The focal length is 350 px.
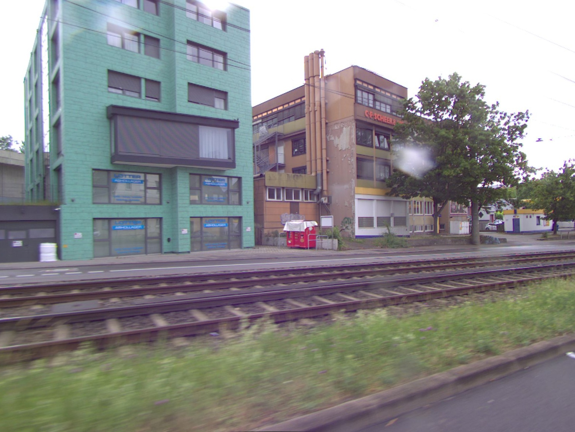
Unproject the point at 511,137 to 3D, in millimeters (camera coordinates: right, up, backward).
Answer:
(21526, 7217, -34902)

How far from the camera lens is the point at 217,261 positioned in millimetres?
15177

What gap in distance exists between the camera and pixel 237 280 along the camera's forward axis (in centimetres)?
869

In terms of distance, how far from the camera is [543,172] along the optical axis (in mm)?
45157

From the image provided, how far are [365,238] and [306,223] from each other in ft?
20.6

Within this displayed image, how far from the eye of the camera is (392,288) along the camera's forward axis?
8378 mm

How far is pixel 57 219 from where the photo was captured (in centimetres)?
2065

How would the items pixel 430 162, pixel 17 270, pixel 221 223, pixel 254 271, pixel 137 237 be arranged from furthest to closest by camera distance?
1. pixel 430 162
2. pixel 221 223
3. pixel 137 237
4. pixel 17 270
5. pixel 254 271

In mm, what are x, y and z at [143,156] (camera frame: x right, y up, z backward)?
(-9099, 3643, -22074)

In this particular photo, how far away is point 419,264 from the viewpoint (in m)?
12.5

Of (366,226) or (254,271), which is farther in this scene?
(366,226)

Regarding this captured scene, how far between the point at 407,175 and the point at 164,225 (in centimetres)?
2110

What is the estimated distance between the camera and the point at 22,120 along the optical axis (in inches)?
1478

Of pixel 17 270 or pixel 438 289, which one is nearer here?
pixel 438 289

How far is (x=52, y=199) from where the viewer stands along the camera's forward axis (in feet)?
68.2

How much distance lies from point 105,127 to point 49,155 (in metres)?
5.70

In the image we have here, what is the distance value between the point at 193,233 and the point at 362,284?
1889 centimetres

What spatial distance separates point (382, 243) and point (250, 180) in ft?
37.4

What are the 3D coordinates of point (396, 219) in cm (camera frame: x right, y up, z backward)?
(1183, -38, -3906)

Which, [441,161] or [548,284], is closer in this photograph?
[548,284]

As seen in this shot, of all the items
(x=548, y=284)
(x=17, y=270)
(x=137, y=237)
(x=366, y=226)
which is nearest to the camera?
(x=548, y=284)

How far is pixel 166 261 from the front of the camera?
50.1 feet

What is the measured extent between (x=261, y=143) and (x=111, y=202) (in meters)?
24.0
